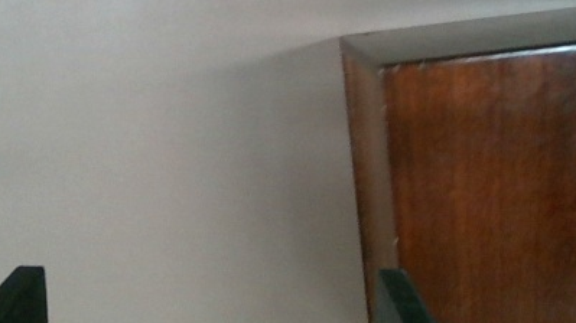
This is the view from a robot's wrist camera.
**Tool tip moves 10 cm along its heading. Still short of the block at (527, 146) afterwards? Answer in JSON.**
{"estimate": true}

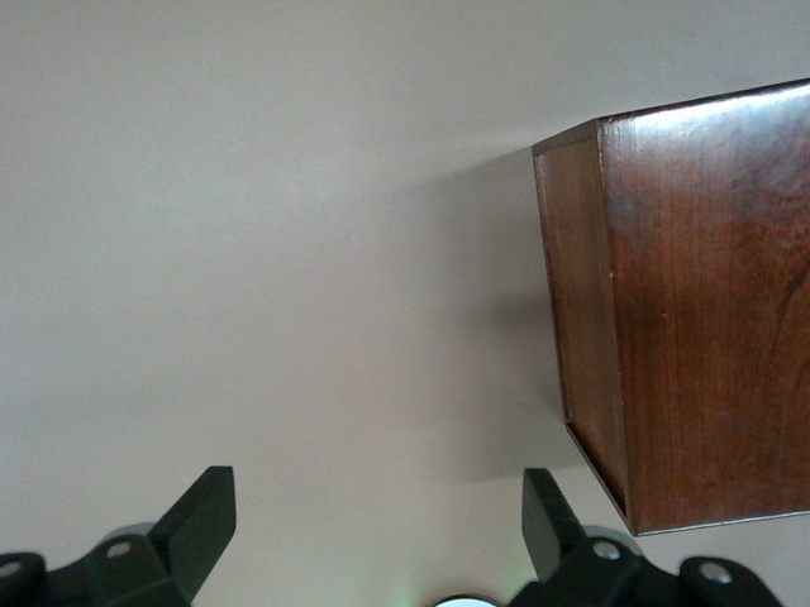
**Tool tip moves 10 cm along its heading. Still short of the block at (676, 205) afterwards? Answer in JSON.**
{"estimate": true}

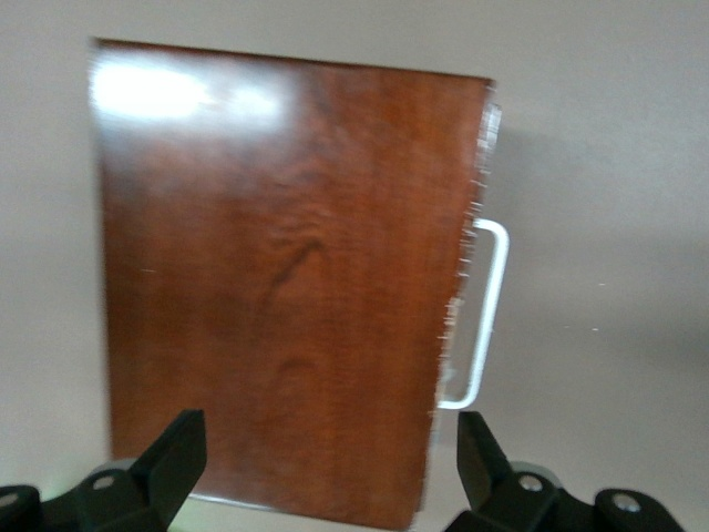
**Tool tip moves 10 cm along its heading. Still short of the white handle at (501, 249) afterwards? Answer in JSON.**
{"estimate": true}

